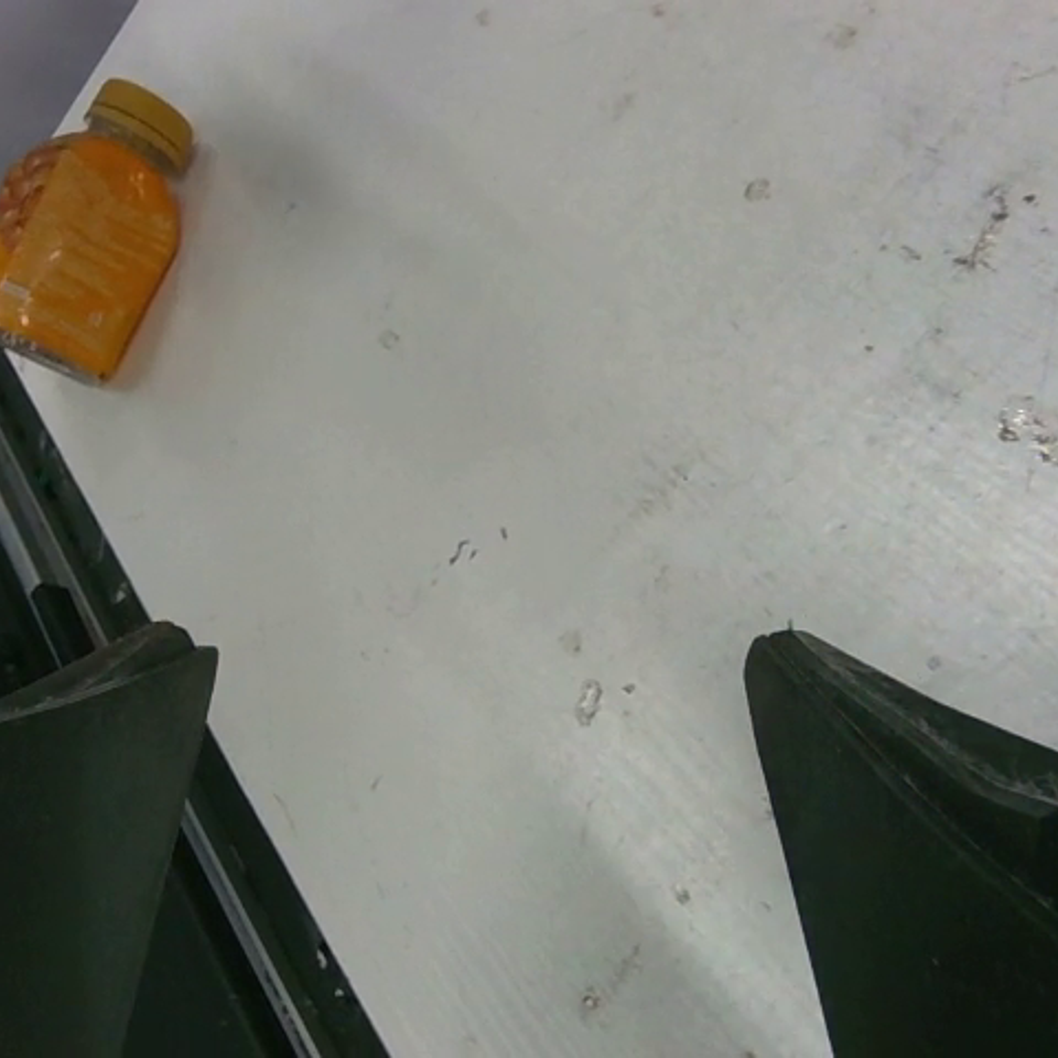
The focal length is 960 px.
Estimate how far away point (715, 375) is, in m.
0.252
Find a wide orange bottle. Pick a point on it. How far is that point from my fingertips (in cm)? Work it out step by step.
Where the fingertips would meet: pixel (475, 645), depth ~ 14.9 cm
Wide orange bottle: pixel (78, 243), depth ~ 36.5 cm
Ahead = object depth - fingertip depth = 36.5 - 14.9 = 21.6 cm
Right of the fingertips ~ -15.7 cm
Down from the fingertips ~ -12.7 cm
Straight-line distance = sqrt(ahead**2 + right**2 + down**2) = sqrt(21.6**2 + (-15.7)**2 + (-12.7)**2) = 29.6 cm
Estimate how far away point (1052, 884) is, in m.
0.071
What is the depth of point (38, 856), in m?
0.095
